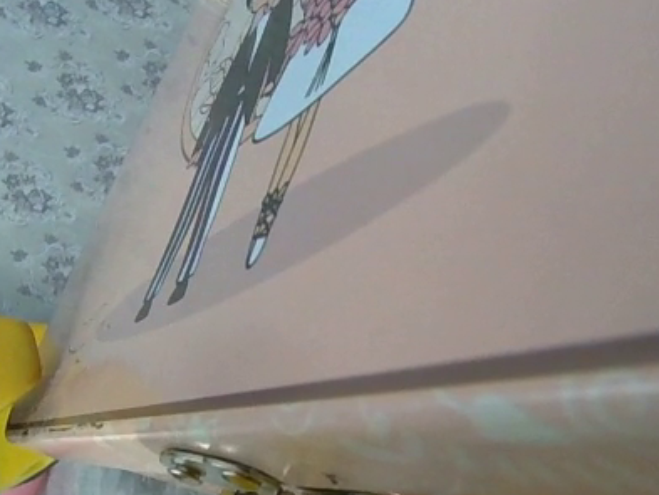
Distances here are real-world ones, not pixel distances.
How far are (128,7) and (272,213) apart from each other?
69.0cm

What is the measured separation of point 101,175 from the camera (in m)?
0.686

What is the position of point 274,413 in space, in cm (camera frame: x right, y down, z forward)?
(-0.6, 1.8, 6.9)

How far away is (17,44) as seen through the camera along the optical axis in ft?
2.160

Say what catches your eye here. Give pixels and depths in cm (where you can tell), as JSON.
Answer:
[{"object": "hasp", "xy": [230, 485], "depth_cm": 9.3}, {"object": "box", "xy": [582, 158]}]

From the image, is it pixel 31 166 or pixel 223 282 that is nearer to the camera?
pixel 223 282

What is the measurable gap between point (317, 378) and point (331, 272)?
1.3 cm

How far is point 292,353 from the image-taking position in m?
0.071

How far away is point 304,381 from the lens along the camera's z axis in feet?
0.218

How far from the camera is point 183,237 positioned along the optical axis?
125 millimetres

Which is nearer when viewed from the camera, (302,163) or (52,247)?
(302,163)

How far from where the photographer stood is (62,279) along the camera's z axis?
66.5 cm

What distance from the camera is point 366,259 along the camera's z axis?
0.222ft

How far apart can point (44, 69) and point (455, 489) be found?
2.281ft

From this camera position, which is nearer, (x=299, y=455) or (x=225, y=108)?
(x=299, y=455)

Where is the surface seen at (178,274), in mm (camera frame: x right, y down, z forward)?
(-26, 5, 116)

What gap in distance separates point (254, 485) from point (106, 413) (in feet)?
0.115

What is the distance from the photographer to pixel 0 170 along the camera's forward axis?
2.115 feet
